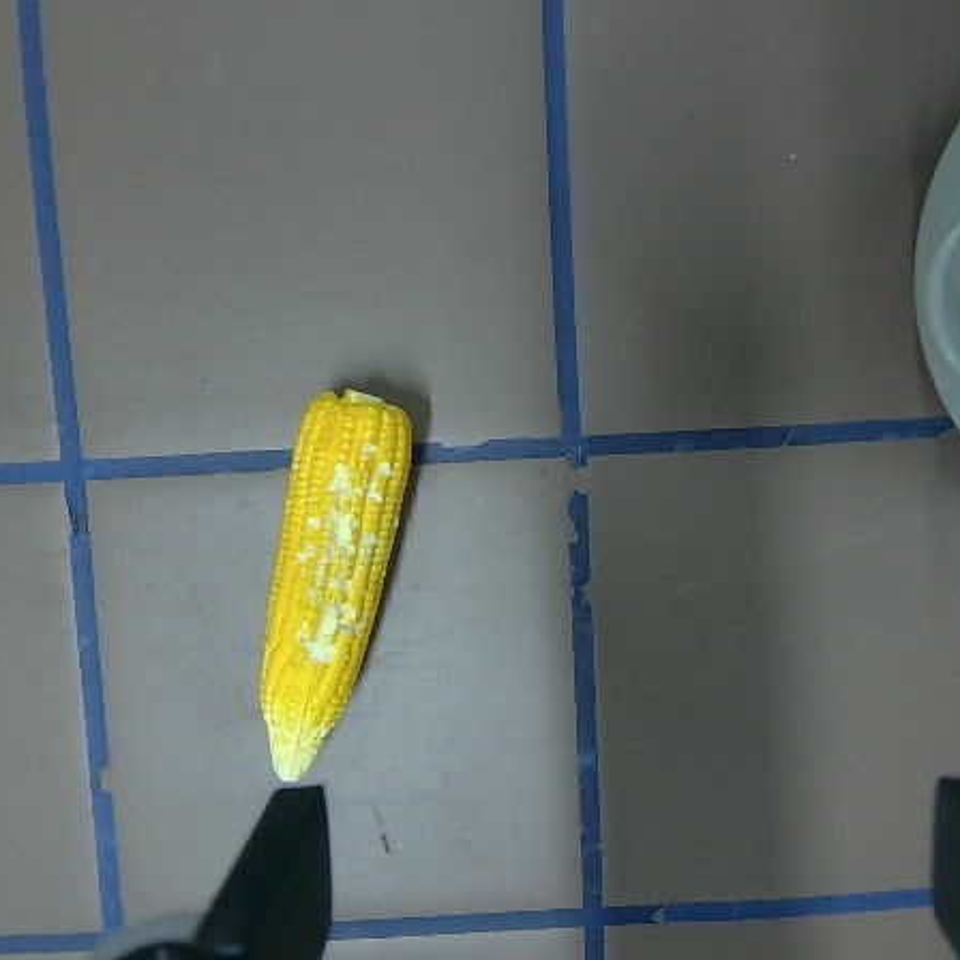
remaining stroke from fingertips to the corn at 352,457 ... 27cm.
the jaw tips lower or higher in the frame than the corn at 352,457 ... Lower.
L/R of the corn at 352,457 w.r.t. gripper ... Left.
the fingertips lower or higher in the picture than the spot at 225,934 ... Higher.
